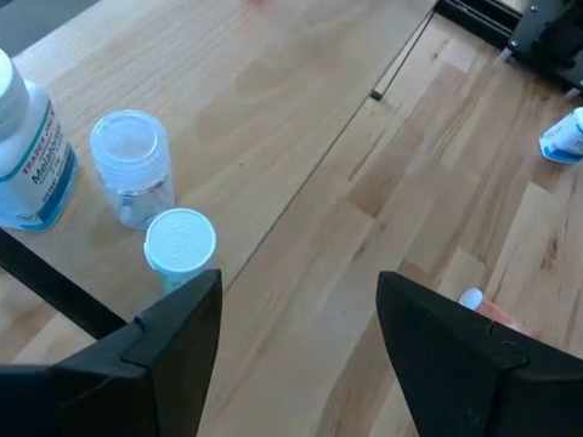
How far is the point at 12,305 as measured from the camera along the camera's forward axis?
306 mm

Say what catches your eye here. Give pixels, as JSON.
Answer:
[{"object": "clear bottle", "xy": [132, 164]}]

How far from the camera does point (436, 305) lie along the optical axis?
8.5 centimetres

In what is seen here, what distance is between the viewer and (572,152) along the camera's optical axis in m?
0.489

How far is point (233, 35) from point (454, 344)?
27.1 cm

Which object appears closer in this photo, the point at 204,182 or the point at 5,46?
the point at 204,182

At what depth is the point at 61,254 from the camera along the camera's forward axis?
192mm

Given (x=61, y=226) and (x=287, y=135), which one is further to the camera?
(x=287, y=135)

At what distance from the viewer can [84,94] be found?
0.237 meters

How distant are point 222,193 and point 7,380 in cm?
19.7

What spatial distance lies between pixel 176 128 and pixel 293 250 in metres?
0.181

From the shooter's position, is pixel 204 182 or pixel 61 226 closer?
pixel 61 226

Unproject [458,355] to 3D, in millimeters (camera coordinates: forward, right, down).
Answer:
(71, 29, 24)

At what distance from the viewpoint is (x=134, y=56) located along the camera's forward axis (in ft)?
0.845

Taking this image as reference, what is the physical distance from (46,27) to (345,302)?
170.1 cm

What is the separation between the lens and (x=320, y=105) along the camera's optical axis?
0.269 m

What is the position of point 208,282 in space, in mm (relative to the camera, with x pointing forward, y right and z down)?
(94, -20, 15)

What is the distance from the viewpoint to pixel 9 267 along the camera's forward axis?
0.153m
